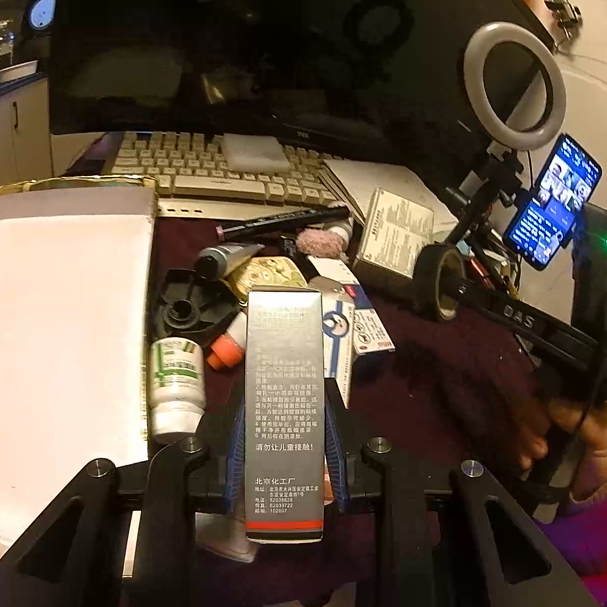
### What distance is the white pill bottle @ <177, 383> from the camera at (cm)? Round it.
It's 16 centimeters away.

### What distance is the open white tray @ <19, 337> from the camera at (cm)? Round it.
It's 16 centimeters away.

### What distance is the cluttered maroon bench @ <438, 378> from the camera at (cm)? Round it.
It's 26 centimeters away.

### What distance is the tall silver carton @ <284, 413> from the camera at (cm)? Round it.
It's 10 centimeters away.

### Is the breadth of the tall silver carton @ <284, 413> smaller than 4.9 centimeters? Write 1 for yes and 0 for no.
1

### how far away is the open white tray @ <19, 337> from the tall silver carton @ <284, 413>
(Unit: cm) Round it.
Around 20 centimeters, point to point.

